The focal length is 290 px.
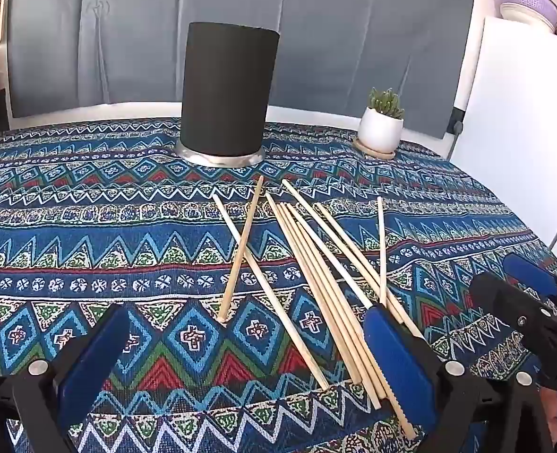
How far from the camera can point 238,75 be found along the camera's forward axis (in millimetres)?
273

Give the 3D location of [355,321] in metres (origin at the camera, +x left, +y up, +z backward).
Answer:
(-0.050, -0.060, -0.174)

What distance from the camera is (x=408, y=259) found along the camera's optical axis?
0.819 feet

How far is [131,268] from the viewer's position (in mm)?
178

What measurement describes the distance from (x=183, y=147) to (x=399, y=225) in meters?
0.267

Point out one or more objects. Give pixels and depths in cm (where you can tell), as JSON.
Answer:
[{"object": "tall black cylindrical holder", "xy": [227, 92], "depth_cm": 28.2}, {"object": "white pot", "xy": [381, 125], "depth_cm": 45.7}, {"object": "white fridge", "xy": [530, 130]}]

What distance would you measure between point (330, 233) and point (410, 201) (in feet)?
0.555

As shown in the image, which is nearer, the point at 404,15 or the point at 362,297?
the point at 362,297

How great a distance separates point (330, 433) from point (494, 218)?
0.464 metres

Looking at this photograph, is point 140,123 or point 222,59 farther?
point 140,123

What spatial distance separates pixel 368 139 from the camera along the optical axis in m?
0.483

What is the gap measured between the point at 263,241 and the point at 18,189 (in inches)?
10.42

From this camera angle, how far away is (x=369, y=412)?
0.423 ft

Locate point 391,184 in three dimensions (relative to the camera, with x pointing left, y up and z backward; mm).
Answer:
(-157, 57, -377)

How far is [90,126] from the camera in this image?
1.231ft

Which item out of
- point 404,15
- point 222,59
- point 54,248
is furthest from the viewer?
point 404,15

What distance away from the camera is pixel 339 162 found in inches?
15.41

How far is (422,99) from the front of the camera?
70.0 centimetres
